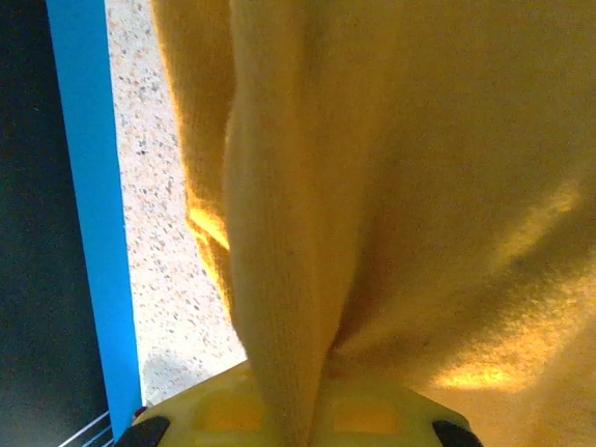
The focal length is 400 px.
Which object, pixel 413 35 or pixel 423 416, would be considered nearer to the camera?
pixel 423 416

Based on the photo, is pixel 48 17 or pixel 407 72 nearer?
pixel 407 72

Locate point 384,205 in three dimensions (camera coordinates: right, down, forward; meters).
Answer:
(0.024, -0.005, 0.113)

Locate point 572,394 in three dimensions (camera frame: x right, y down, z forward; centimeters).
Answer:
(8.1, 5.1, 11.8)

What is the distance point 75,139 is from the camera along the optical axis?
24.2cm

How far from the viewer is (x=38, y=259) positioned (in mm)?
262

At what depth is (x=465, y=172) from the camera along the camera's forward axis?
11.0 cm

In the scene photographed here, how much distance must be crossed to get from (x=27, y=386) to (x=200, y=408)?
0.951 feet

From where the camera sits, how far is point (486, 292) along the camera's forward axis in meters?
0.12

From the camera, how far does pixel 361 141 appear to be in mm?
106

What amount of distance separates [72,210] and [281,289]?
0.819ft

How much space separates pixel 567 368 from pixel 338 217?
0.08 meters

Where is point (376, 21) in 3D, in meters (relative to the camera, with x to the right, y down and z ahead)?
(0.019, -0.049, 0.098)

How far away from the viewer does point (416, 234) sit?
115 millimetres

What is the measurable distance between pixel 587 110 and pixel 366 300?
2.90 inches

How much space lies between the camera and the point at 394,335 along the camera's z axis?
0.390 ft

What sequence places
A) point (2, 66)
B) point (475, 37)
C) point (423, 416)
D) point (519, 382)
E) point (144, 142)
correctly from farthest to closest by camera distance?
point (2, 66), point (144, 142), point (519, 382), point (475, 37), point (423, 416)

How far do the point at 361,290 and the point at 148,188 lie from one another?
13.2 centimetres

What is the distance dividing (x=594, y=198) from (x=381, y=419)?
8.1 centimetres

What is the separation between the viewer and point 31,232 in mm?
253

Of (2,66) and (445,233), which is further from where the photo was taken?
(2,66)

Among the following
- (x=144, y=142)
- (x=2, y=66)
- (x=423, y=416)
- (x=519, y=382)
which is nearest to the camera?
(x=423, y=416)

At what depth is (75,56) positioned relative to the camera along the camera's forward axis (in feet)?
0.71
